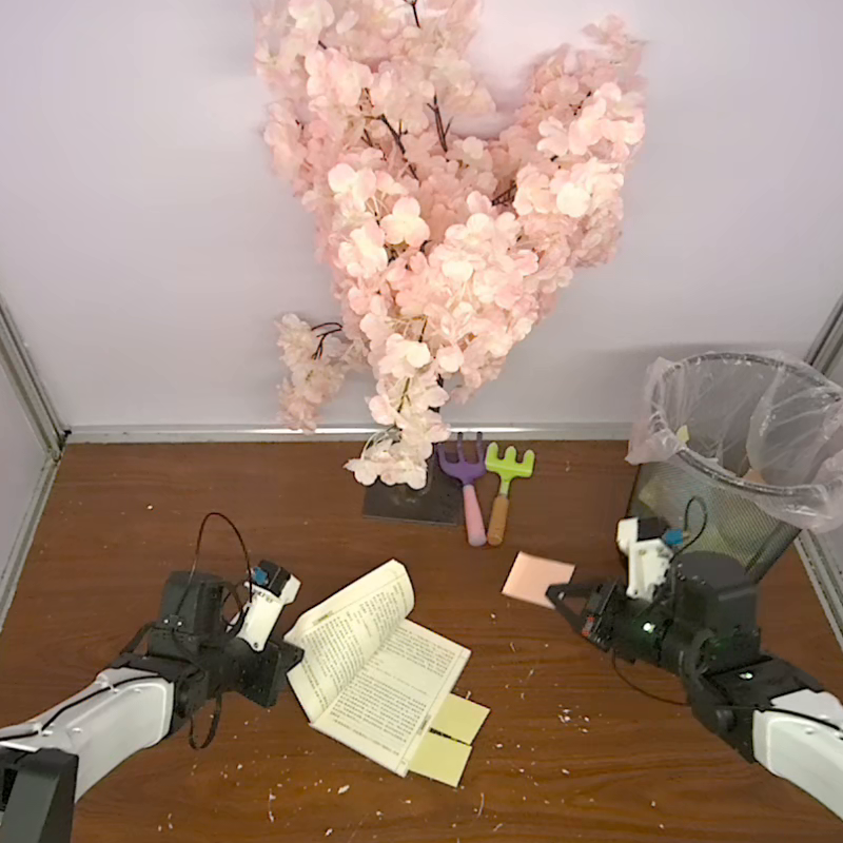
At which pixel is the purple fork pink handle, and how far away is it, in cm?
(464, 469), 118.4 cm
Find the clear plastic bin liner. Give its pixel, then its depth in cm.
(772, 431), 95.7 cm
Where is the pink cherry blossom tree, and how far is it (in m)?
(430, 238), 0.674 m
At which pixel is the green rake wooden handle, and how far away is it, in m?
(507, 466), 1.178 m
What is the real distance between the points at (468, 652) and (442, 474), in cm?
30.6
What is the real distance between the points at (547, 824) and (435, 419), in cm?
46.9
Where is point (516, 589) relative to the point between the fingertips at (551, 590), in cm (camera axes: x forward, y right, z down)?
3.4, -3.2, 0.3
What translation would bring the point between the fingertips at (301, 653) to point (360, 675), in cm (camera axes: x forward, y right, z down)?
3.6, 7.1, 3.5
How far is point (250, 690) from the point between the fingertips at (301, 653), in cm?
10.3
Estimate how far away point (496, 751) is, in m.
0.900
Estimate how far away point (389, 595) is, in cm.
94.3
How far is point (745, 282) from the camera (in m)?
1.046
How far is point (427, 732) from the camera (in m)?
0.909
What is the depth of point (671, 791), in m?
0.871
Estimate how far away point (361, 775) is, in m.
0.887
